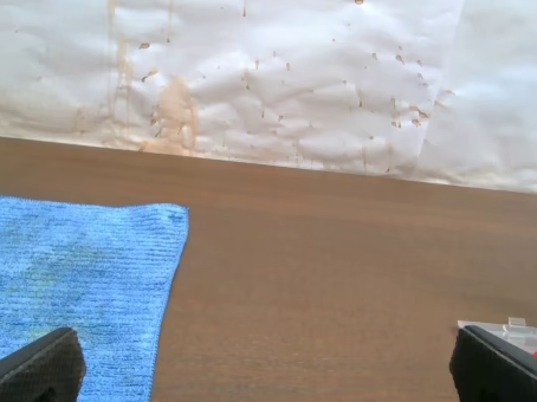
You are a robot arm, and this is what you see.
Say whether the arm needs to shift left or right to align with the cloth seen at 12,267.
Left.
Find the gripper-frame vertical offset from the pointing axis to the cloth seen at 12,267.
13.0 cm down.
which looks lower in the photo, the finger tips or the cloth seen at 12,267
The finger tips.
